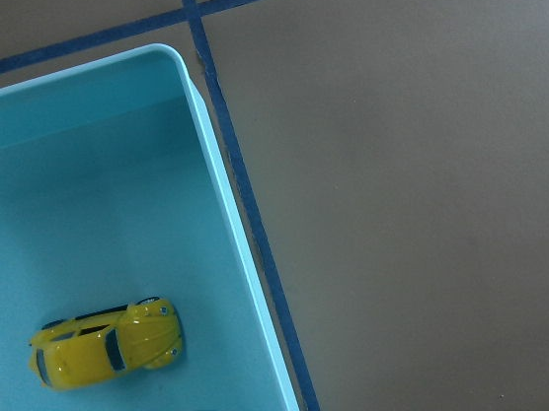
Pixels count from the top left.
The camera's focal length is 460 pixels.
Report the longest visible dimension of the yellow beetle toy car. Use a full sentence. Answer: From one end to the other, the yellow beetle toy car is roughly 11 cm.
Could a parallel gripper set to 10 cm close around the yellow beetle toy car? True or false? Answer: True.
